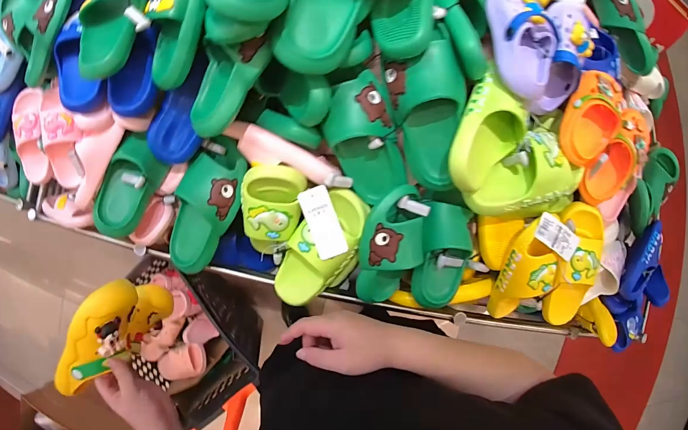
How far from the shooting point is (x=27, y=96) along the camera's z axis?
1.438ft

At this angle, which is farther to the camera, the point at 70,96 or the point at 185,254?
the point at 185,254

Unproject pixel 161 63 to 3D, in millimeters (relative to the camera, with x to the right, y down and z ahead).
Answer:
(-230, -201, 390)

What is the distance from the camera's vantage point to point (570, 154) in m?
0.431

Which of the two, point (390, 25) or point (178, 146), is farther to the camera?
point (178, 146)

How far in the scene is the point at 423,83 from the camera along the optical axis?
1.338 feet

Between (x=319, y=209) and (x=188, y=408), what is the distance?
34.47 inches

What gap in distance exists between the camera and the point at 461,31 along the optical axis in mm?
381

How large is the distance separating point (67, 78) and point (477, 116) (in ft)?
1.892

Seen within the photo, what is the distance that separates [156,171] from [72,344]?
0.957 feet

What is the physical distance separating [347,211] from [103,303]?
351mm

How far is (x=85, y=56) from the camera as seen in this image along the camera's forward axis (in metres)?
0.326

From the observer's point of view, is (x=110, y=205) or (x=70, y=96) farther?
(x=110, y=205)

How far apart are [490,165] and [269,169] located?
0.994 ft

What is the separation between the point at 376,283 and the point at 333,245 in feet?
0.322

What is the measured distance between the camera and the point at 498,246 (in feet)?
1.721

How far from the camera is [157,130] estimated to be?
0.452 meters

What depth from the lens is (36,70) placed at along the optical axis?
1.201 ft

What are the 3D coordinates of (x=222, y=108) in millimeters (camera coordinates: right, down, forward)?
(-142, -128, 395)

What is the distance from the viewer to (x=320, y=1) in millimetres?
368

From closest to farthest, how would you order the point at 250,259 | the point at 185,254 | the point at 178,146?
the point at 178,146
the point at 185,254
the point at 250,259

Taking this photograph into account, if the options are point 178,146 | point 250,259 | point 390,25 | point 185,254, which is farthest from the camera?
point 250,259

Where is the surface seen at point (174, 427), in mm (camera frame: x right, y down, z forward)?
(-206, 286, 368)
